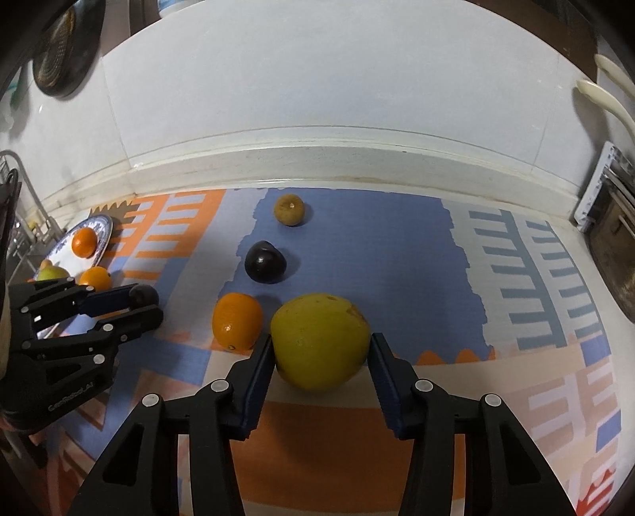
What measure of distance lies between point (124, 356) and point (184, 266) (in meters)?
0.093

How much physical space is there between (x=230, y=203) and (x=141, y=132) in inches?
7.64

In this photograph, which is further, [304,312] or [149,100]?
[149,100]

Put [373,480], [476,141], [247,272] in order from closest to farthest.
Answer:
[373,480], [247,272], [476,141]

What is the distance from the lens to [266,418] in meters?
0.114

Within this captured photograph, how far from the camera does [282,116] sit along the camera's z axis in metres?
0.226

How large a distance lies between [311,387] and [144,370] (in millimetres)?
121

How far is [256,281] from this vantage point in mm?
168

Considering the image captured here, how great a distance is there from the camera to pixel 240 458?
0.097m

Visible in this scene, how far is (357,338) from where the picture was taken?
101mm

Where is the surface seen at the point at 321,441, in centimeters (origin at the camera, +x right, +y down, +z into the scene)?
(0.0, 8.7, 10.5)

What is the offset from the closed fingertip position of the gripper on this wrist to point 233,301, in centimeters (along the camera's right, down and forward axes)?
(-5.1, -2.0, 0.3)

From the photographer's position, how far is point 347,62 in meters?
0.174

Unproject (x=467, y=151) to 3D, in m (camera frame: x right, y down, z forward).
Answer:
(0.172, -0.143, 0.224)

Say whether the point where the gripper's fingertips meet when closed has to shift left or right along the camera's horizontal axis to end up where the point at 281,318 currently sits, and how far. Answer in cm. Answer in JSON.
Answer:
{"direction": "left", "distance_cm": 1.9}

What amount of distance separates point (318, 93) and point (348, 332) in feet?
0.771

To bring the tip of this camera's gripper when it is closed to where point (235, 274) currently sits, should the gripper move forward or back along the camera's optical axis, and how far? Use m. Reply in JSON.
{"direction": "forward", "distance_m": 0.051}

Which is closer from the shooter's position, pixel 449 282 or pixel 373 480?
pixel 373 480

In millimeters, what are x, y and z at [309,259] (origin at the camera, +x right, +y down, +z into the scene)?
(-9, -11, 188)

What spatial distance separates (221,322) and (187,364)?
0.141 ft

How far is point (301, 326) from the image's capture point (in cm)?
10.0

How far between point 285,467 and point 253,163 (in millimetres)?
285

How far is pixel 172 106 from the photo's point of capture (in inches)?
8.09

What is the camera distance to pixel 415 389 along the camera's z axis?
0.070 meters

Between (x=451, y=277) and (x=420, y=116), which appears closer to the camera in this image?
(x=451, y=277)

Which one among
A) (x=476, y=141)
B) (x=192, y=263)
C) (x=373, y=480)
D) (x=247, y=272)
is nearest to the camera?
(x=373, y=480)

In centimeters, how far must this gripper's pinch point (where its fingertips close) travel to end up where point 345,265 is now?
7.0
